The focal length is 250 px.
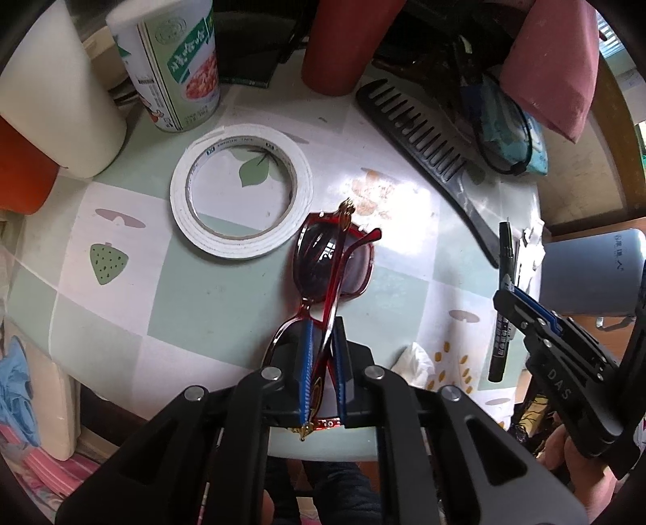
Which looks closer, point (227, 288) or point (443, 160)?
point (227, 288)

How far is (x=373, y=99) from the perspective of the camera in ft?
0.65

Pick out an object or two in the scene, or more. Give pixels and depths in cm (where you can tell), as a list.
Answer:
- white tape roll (242, 190): 16.7 cm
- crumpled white tissue (418, 360): 17.8 cm
- green can (174, 69)

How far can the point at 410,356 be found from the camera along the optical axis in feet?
0.58

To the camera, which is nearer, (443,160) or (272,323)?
(272,323)

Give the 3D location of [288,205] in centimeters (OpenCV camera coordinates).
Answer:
(-2.4, -4.1, 17.4)

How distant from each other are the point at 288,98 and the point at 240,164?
0.260 feet

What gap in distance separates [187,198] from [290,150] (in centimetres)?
8.3

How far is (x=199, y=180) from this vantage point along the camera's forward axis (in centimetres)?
16.0

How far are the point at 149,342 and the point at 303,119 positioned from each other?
211 mm

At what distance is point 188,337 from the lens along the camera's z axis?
0.479ft

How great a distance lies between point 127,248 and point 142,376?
94mm

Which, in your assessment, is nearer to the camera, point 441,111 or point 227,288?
point 227,288

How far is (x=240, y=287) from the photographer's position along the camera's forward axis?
16.0 centimetres

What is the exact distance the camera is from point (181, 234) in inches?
6.03

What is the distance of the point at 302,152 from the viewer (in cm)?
17.2

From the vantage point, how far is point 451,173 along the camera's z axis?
0.692ft

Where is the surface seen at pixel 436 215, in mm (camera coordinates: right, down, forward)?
(103, -43, 204)
